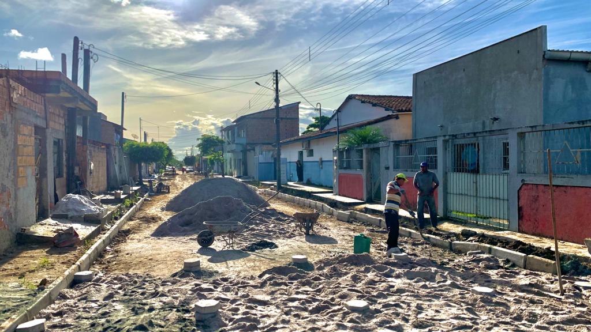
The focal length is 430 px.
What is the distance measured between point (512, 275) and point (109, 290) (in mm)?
6215

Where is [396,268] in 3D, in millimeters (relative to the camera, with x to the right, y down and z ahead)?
(1700, 1729, 7234)

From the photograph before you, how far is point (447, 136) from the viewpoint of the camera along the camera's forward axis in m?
12.0

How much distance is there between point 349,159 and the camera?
19.6 m

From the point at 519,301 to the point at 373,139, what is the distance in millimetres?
13668

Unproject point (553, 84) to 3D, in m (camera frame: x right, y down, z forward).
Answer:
(7.70, -2.44, 12.80)

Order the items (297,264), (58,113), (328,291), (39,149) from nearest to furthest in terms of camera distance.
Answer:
(328,291) → (297,264) → (39,149) → (58,113)

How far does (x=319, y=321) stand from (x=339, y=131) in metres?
19.3

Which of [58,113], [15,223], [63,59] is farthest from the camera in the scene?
[63,59]

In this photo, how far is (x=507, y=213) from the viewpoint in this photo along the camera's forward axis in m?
10.0

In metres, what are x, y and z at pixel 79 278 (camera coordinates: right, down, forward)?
(-3.33, 1.73, 6.61)

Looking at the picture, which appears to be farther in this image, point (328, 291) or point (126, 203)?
point (126, 203)

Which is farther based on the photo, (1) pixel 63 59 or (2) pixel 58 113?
(1) pixel 63 59

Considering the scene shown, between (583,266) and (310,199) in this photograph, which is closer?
(583,266)

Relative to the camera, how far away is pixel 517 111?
13.8 meters

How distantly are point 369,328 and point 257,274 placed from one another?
9.17ft

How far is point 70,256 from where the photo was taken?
8078 millimetres

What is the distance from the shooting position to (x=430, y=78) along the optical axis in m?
18.2

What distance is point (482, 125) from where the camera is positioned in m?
15.2

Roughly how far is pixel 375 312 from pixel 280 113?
1765 inches

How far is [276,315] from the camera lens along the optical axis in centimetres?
515

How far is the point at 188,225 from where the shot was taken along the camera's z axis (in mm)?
12312

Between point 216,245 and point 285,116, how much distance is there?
4061 centimetres
